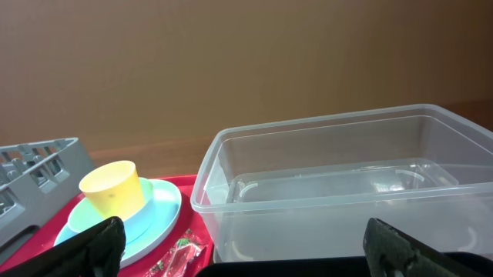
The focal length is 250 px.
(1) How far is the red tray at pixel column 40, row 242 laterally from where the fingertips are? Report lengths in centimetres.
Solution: left 32 cm
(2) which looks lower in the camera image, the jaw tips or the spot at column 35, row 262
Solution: the spot at column 35, row 262
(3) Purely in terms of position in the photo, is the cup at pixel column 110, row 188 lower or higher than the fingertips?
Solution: higher
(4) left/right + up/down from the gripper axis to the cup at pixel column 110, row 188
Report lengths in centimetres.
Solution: left 17 cm, down 12 cm
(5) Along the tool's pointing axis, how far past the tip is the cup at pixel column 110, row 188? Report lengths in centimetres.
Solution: around 19 cm
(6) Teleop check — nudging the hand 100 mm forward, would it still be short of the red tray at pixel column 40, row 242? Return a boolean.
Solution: true
